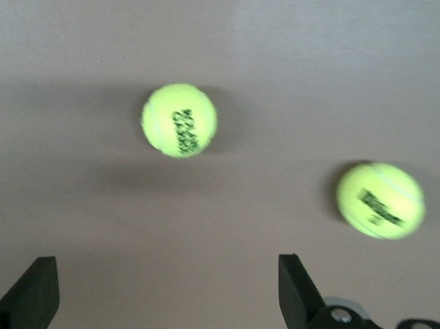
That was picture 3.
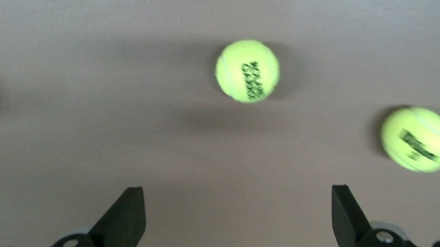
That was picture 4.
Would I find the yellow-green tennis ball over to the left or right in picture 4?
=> right
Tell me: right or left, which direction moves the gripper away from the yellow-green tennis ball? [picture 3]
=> left
